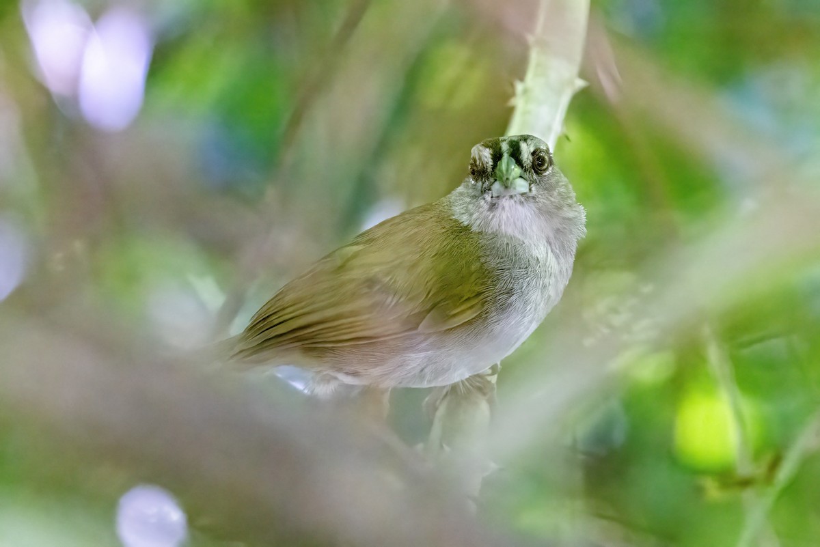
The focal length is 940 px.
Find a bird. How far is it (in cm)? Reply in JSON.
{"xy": [430, 283], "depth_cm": 26.1}
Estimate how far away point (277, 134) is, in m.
0.290
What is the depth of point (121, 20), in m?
0.286
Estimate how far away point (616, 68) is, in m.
0.306
